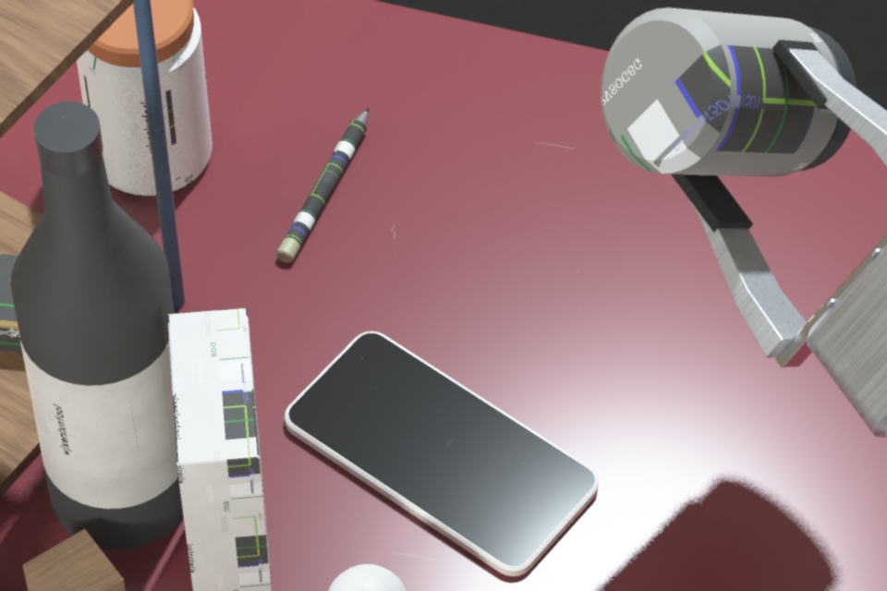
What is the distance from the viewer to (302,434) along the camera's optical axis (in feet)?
5.70

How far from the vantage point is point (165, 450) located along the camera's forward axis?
65.12 inches

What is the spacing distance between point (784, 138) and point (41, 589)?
43.7cm

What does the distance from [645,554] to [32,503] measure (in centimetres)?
32.1

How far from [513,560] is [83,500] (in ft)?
0.73

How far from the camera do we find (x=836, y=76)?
60.25 inches

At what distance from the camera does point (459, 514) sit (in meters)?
1.71

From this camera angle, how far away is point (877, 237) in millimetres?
1822

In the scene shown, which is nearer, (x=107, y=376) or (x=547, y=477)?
(x=107, y=376)

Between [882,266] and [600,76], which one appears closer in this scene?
[882,266]

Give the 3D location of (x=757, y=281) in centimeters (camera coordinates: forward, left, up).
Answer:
(155.0, -14.8, 0.7)

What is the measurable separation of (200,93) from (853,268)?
1.219 feet

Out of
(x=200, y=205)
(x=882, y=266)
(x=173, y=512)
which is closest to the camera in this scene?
(x=882, y=266)

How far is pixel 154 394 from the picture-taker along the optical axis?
161.1 centimetres

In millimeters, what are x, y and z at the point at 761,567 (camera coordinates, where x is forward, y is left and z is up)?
(1697, -164, -141)

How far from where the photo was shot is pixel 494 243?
5.976 feet

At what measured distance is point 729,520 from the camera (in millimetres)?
1714
